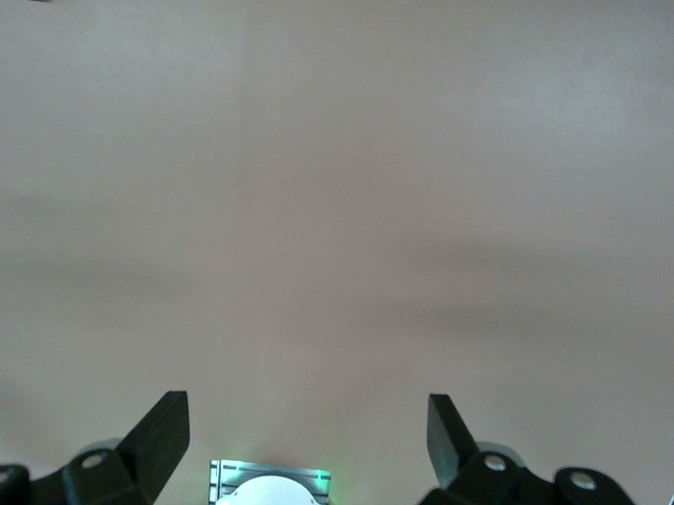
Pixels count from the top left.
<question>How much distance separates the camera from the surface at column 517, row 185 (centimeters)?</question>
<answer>51.8cm</answer>
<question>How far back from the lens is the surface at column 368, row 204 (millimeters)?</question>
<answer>525mm</answer>
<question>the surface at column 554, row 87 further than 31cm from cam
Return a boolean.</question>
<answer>true</answer>
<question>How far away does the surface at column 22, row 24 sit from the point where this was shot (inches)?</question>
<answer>18.3in</answer>
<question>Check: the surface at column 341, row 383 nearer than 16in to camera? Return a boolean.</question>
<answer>false</answer>
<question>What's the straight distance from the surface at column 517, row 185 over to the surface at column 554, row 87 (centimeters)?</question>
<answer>12.1cm</answer>
